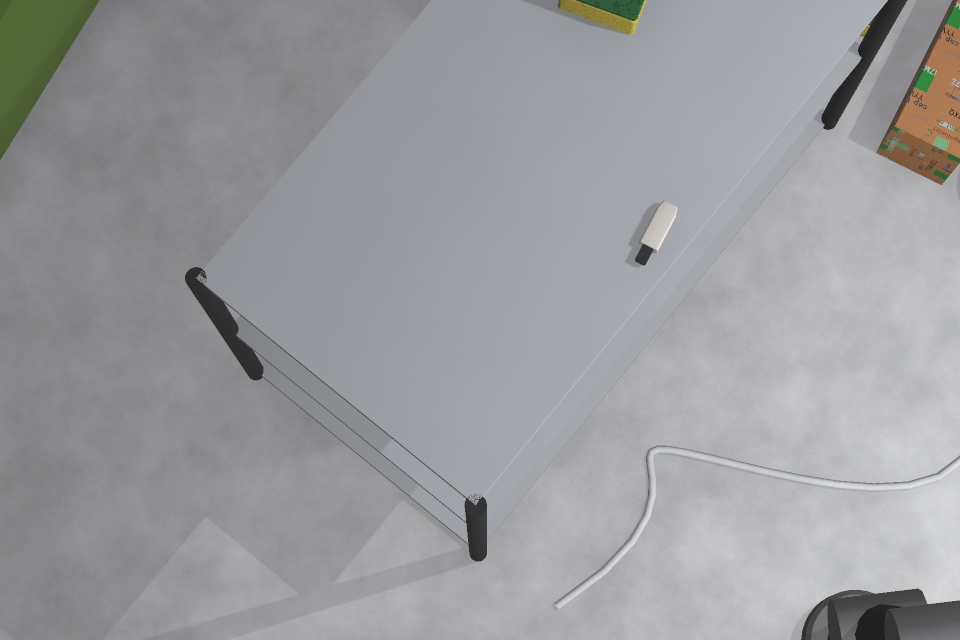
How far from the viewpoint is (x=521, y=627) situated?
1.968 meters

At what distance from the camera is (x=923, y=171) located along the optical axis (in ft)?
6.628

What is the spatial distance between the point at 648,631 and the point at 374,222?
0.536m

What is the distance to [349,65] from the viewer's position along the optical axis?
2052mm

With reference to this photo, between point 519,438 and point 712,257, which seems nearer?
point 519,438

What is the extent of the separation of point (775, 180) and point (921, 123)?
5.57 inches

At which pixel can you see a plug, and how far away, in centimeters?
(656, 231), 158.5 centimeters

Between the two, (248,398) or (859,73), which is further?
(248,398)

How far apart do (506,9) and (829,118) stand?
0.477m

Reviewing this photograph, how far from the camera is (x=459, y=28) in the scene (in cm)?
162.1

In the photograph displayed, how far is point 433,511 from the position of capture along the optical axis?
6.478 ft

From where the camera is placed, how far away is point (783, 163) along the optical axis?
79.73 inches

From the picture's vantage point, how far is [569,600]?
6.452 feet

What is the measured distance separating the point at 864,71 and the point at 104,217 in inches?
25.90

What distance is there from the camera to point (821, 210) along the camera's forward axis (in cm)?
202.9

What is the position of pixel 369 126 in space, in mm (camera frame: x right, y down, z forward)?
(-75, -132, 1610)

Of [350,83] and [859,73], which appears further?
[350,83]

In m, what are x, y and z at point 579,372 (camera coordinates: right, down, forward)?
(0.067, 0.035, 1.580)
